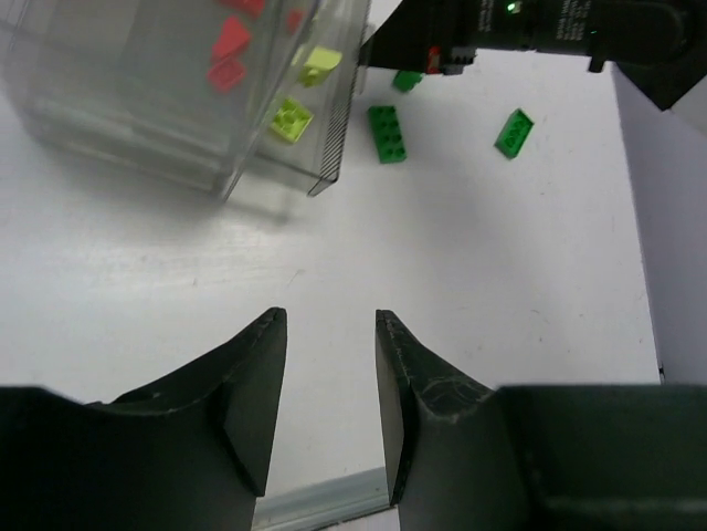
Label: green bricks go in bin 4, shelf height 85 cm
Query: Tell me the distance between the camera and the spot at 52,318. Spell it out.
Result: Thirty-five centimetres.
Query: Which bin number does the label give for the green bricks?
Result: Bin 4
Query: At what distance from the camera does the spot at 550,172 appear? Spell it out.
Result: Sixty centimetres.
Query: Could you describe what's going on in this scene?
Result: A dark two-fingered gripper points toward a pale, slightly scuffed surface. At the upper left is a see-through container with red and yellow-green toy bricks showing through it, and a few green bricks lie to its right. Another black piece of equipment with a small green light reaches in from the upper right.
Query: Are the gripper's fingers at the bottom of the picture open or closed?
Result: The gripper is open, with a clear gap between its fingers.
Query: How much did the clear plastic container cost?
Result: The photo can't tell me that.
